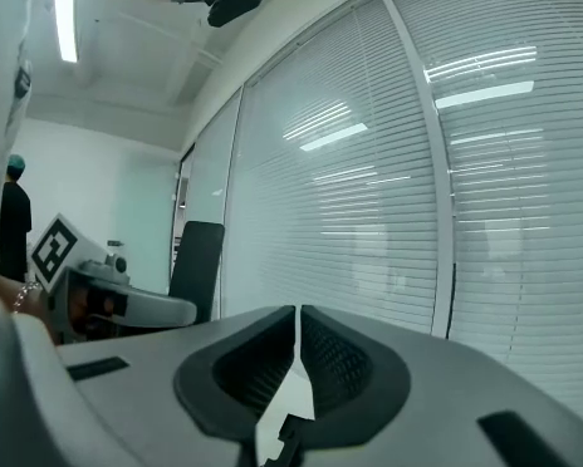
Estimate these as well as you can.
Q1. Ranking the spot at pixel (189, 153) and the spot at pixel (463, 88) by distance from the camera, which comes out farther? Answer in JSON.
A1. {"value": "spot at pixel (189, 153)"}

Q2. Ranking the spot at pixel (256, 101) and the spot at pixel (190, 133) by distance from the camera, which comes out farther? Answer in JSON.
A2. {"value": "spot at pixel (190, 133)"}

Q3. Ranking the spot at pixel (245, 170) and the spot at pixel (300, 389) by distance from the camera, which comes out farther? Answer in JSON.
A3. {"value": "spot at pixel (245, 170)"}

